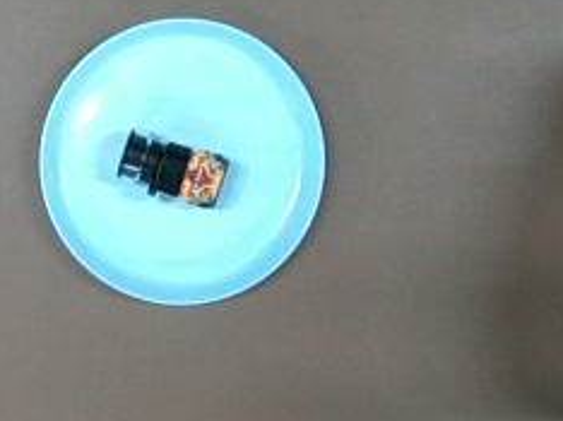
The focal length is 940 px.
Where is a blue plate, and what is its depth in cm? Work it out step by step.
Position in the image: (181, 80)
Endpoints: (39, 162), (323, 162)
Size in pixels = 323 - 39 = 284 px
Real size ≈ 18.6 cm
Distance = focal length * real size / size in pixels = 940 * 18.6 / 284 = 61.6 cm
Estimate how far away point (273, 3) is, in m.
0.61
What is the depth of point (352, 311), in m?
0.64
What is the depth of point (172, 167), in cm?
59.6
